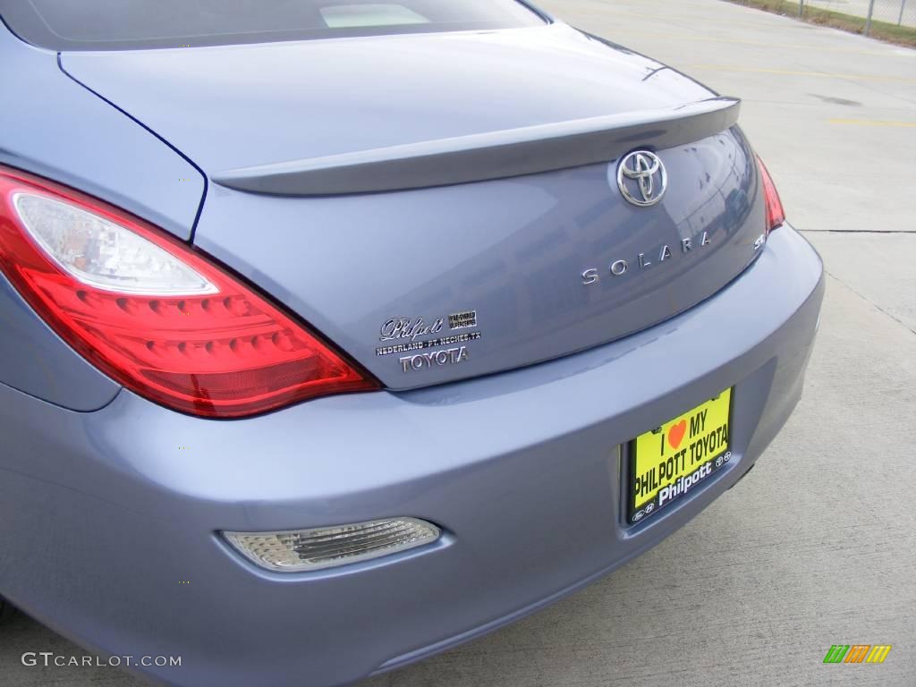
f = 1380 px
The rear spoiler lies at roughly 215 cm from the camera.
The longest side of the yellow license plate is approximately 28 cm.
